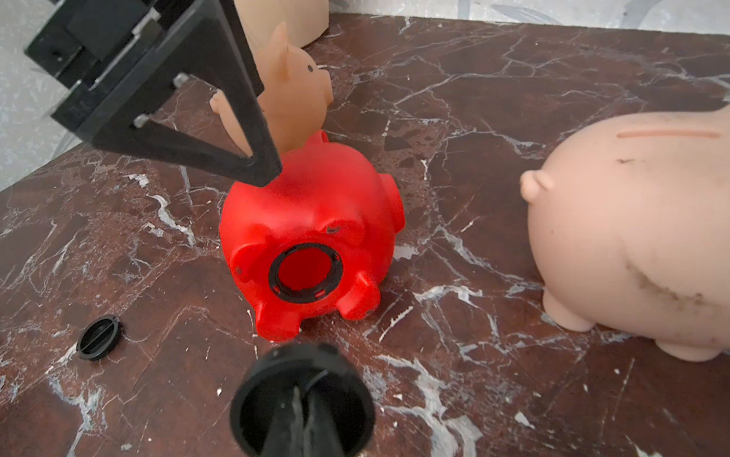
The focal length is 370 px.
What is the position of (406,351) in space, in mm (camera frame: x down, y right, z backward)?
(69, 22, -244)

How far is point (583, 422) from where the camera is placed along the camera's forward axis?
21.2cm

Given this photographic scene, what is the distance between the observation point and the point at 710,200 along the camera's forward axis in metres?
0.168

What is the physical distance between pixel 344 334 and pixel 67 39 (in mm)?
213

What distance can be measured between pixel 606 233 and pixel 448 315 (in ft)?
0.333

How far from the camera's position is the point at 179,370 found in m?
0.251

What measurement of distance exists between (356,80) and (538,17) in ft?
0.839

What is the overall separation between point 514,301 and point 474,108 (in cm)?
21.3

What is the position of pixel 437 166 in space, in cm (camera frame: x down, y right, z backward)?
(-5.4, 6.2, -34.9)

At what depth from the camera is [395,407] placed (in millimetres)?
224

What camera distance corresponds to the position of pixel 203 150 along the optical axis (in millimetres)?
145

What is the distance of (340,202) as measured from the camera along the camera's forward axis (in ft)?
0.676

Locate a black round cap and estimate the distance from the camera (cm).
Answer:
[346, 409], 9.6 cm

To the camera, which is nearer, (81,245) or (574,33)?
(81,245)

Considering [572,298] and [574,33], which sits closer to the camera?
[572,298]

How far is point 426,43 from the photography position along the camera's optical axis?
0.515 m

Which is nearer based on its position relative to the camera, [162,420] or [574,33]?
[162,420]

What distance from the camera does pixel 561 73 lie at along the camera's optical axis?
412 millimetres
